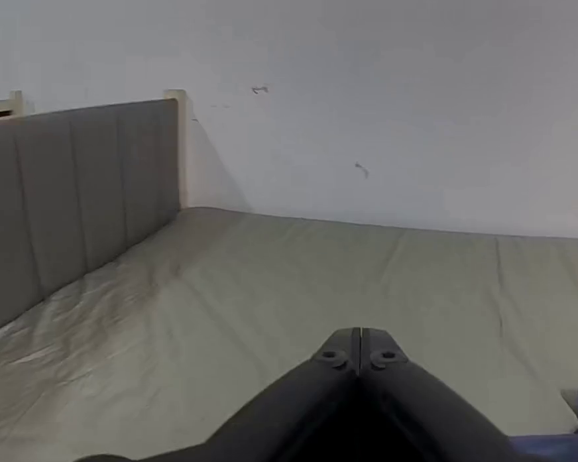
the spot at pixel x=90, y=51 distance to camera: 47 inches.
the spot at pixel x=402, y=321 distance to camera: 26 inches.
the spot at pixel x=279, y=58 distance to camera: 41 inches.
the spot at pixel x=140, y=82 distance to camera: 47 inches.
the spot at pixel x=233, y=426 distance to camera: 3 inches.
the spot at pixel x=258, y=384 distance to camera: 21 inches.
